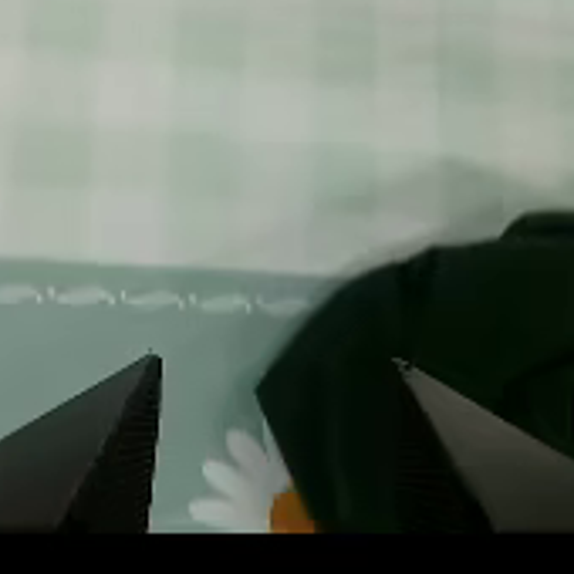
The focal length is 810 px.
(1) distance camera pixel (477, 369)
(A) 79.0 cm (B) 41.8 cm (C) 149.2 cm (D) 282.0 cm
Solution: B
(2) Please estimate how far pixel (477, 369) lies from pixel (217, 319).
(A) 13.6 cm (B) 6.8 cm
Solution: A
(3) Could you tell me how far apart pixel (275, 477) and pixel (292, 217) really are?
(A) 5.8 cm (B) 13.6 cm (C) 8.9 cm (D) 20.7 cm
Solution: B
